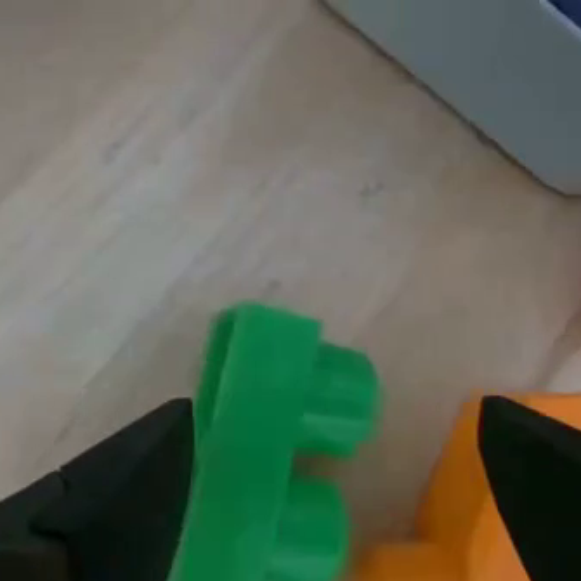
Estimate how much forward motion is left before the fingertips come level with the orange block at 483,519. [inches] Still 0.2 inches.
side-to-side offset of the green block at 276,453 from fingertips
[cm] 1.1 centimetres left or so.
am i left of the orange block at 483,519 Yep
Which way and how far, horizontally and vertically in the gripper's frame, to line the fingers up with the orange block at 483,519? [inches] You'd move 1.4 inches right and 1.2 inches down.
